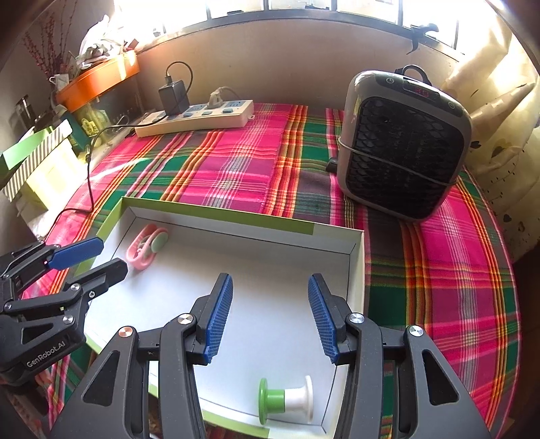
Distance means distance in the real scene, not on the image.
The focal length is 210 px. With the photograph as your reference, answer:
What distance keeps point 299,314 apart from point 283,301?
16 mm

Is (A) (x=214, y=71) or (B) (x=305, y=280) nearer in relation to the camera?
(B) (x=305, y=280)

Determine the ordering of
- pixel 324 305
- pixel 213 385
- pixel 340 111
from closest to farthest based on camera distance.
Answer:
pixel 324 305 < pixel 213 385 < pixel 340 111

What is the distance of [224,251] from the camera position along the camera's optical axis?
0.581 ft

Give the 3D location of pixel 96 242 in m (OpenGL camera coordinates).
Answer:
(-0.148, -0.014, -0.132)

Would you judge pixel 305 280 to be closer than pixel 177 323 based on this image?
No

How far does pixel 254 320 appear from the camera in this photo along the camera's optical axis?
0.14 meters

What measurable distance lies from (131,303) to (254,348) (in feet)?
0.39

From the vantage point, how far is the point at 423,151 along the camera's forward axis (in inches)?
4.77

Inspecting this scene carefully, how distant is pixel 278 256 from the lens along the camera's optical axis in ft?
0.56

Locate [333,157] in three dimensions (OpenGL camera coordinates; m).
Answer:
(0.080, 0.085, -0.238)

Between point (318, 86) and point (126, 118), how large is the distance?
0.51 metres

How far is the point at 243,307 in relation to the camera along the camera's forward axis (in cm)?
14.8

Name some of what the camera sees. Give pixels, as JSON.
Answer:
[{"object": "spool", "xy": [287, 400]}]

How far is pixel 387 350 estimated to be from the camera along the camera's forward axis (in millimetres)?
61

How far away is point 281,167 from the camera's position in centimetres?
24.3

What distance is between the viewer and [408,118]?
0.11 metres

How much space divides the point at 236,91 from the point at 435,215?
46.7 cm
